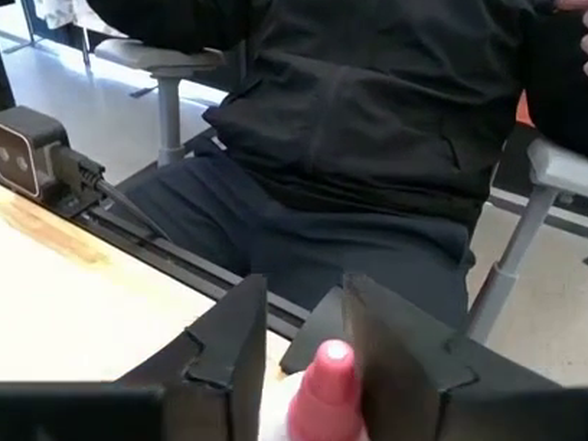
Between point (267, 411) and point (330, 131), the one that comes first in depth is point (267, 411).
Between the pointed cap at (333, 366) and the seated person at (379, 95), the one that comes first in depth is the pointed cap.
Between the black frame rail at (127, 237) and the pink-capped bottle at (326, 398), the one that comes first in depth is the pink-capped bottle.
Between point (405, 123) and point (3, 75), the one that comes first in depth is point (405, 123).
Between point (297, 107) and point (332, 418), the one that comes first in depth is point (332, 418).
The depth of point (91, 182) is 272 millimetres.
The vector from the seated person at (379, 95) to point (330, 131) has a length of 71 millimetres.
